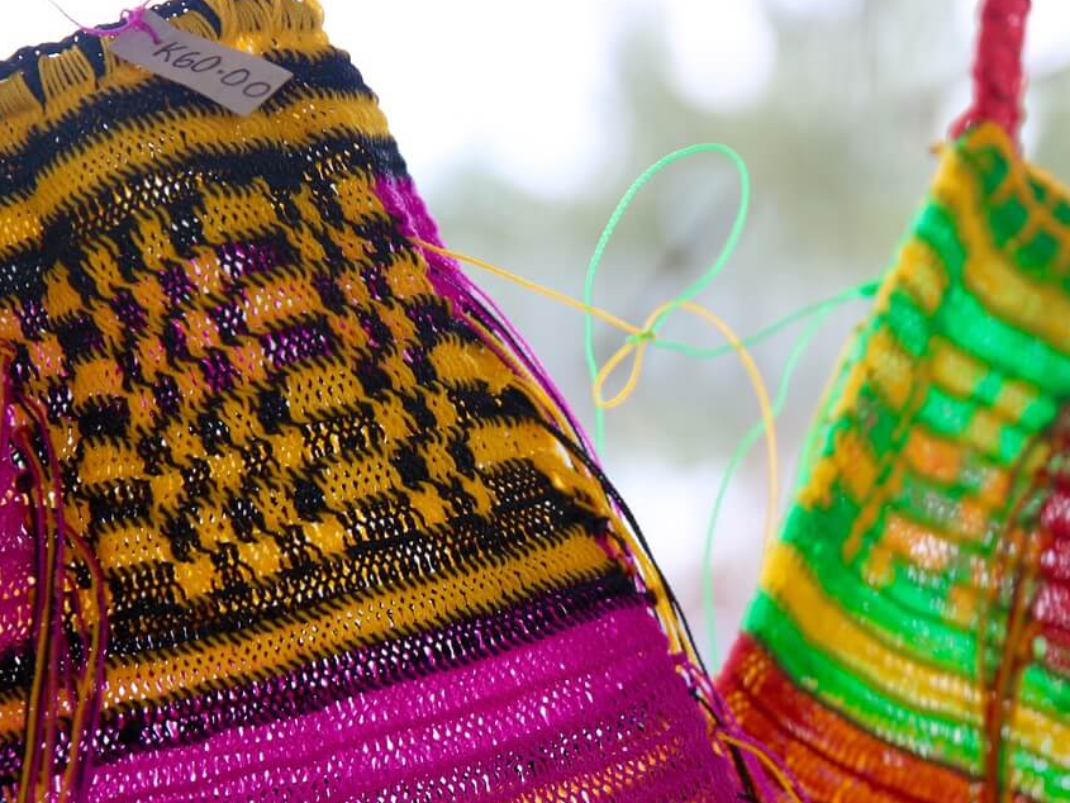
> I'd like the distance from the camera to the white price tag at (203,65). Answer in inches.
Roughly 21.9 in.
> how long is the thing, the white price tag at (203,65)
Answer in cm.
Roughly 5.0 cm.
